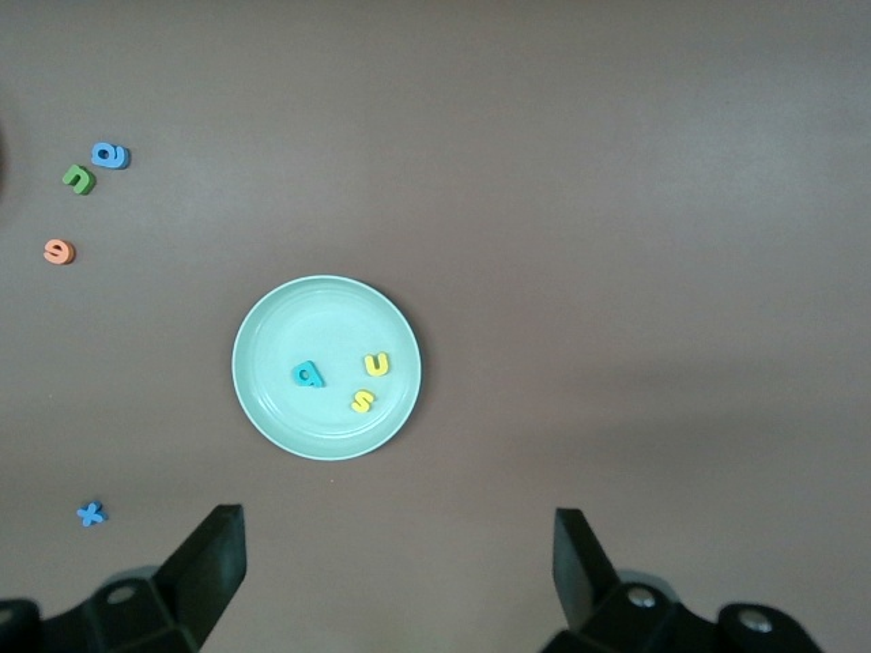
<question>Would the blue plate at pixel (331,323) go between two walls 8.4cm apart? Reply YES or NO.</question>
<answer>NO</answer>
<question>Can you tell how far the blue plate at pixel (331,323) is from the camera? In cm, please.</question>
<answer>It's 56.4cm away.</answer>
